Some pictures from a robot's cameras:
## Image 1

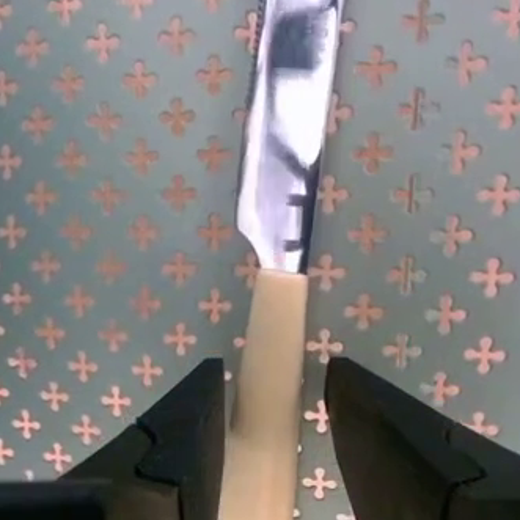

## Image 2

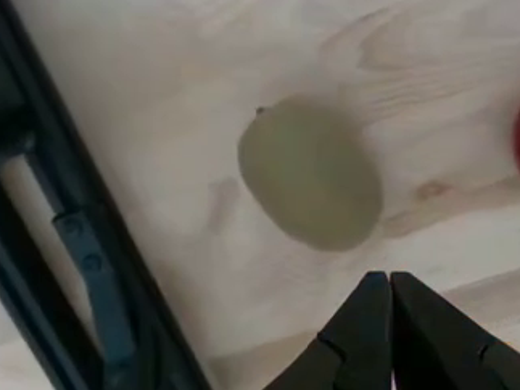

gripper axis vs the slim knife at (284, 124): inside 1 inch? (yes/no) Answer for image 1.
no
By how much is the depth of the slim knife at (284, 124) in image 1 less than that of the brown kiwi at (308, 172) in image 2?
4.4 inches
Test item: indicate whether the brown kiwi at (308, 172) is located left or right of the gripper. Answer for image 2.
left
